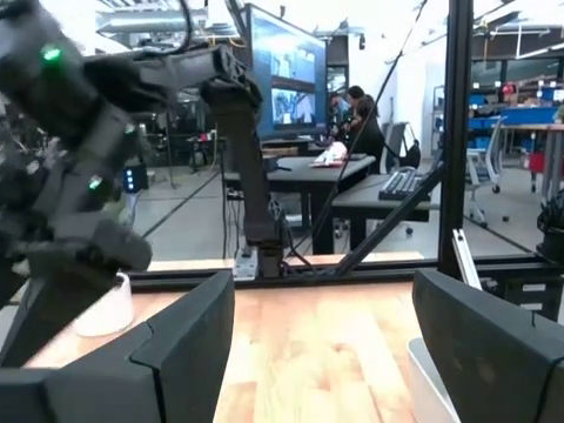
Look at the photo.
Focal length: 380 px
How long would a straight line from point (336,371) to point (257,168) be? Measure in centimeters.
34.2 centimeters
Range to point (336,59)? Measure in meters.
5.054 meters
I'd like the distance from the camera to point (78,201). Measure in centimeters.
28.1 centimeters
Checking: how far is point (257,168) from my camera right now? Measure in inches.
25.6 inches
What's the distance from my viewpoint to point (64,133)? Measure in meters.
0.282 meters
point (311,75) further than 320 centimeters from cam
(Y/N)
N
